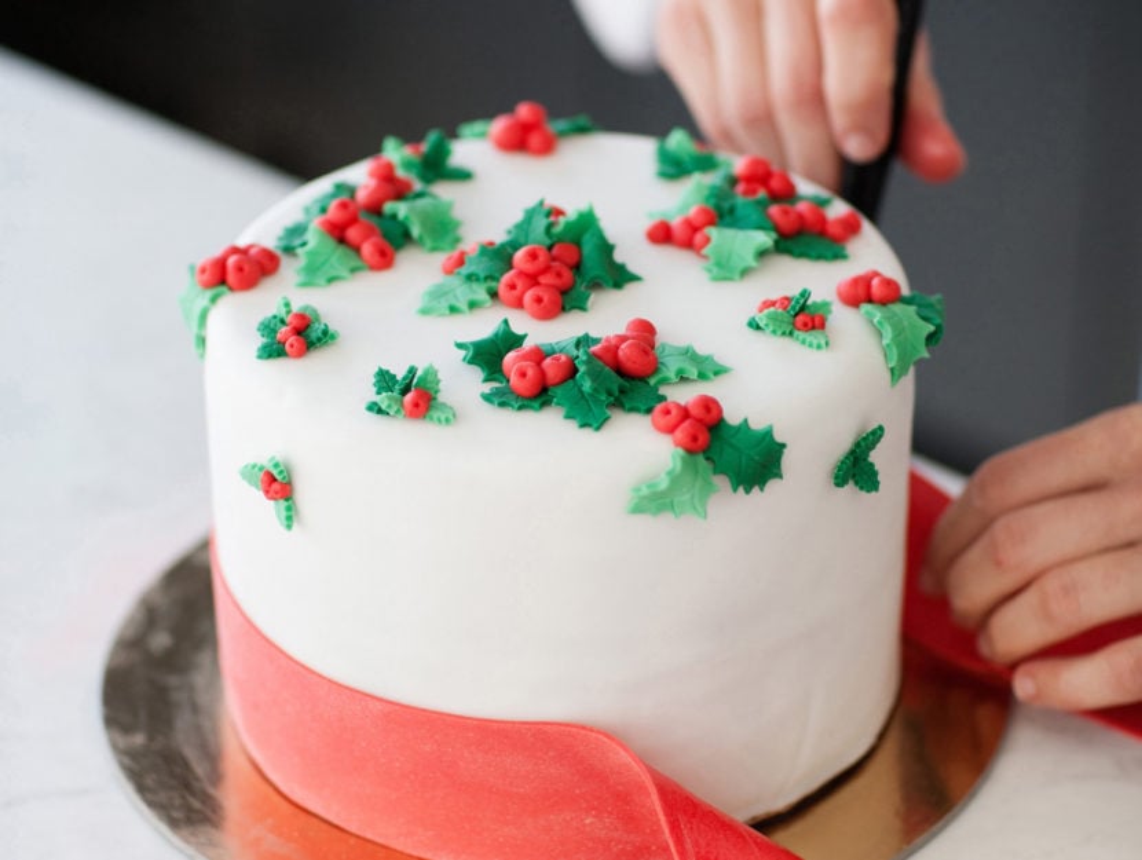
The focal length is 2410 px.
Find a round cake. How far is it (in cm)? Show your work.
Position in the image: (575, 468)
Edge pixels: (190, 292), (900, 589)
Size in the image = sqrt((900 - 190)^2 + (589 - 292)^2) = 770 px
Physical size ≈ 17.7 cm
Distance from the camera = focal length * physical size / size in the image = 2410 * 17.7 / 770 = 55.4 cm
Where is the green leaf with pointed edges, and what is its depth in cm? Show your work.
Position in the image: (677, 487)
Edge pixels: (628, 509), (712, 472)
Size in the image = sqrt((712 - 628)^2 + (509 - 472)^2) = 92 px
Physical size ≈ 2.0 cm
Distance from the camera = focal length * physical size / size in the image = 2410 * 2.0 / 92 = 52.4 cm
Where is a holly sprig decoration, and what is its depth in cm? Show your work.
Position in the image: (585, 372)
Edge pixels: (464, 361), (728, 369)
Size in the image = sqrt((728 - 464)^2 + (369 - 361)^2) = 264 px
Physical size ≈ 5.9 cm
Distance from the camera = focal length * physical size / size in the image = 2410 * 5.9 / 264 = 53.9 cm
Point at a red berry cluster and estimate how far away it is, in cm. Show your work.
Position in the image: (540, 278)
Edge pixels: (509, 307), (577, 245)
Size in the image = sqrt((577 - 509)^2 + (307 - 245)^2) = 92 px
Physical size ≈ 2.2 cm
Distance from the camera = focal length * physical size / size in the image = 2410 * 2.2 / 92 = 57.6 cm
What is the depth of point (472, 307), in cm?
57.2
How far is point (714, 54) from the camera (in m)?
0.725
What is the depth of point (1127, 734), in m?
0.623
